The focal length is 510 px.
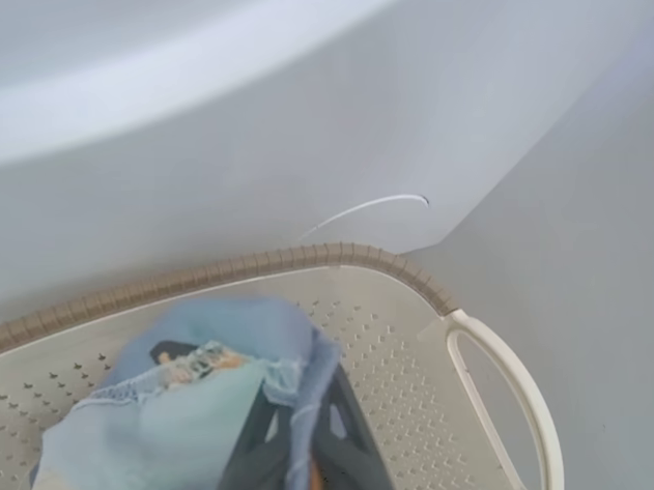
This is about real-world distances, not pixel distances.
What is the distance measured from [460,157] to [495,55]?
3.59 inches

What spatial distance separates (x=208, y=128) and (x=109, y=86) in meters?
0.035

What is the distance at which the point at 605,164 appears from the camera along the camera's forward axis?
22.17 inches

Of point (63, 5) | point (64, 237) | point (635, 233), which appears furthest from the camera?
point (635, 233)

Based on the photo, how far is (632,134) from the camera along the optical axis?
0.597m

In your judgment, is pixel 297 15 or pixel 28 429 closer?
pixel 297 15

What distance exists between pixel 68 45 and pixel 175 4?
34mm

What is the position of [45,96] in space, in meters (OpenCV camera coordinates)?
(-0.090, -0.047, 0.162)

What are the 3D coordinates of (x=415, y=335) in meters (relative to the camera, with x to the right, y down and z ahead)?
(0.051, 0.053, 0.293)

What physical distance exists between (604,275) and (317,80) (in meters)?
0.418

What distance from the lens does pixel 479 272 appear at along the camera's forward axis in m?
0.457

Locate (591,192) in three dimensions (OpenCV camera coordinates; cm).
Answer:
(27.6, -5.5, 53.8)

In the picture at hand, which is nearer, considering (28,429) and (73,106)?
(73,106)

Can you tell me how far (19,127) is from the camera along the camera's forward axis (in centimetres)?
16.4

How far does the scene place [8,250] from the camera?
7.77 inches

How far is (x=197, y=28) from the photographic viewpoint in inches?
6.55

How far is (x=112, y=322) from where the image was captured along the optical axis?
0.809ft

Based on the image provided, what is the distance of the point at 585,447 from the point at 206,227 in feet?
1.169

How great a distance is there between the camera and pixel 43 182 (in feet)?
0.573

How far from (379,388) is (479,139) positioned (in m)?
0.170

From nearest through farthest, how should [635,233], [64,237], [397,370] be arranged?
[64,237] < [397,370] < [635,233]

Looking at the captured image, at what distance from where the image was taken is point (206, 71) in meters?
0.176

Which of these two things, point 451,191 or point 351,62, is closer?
point 351,62
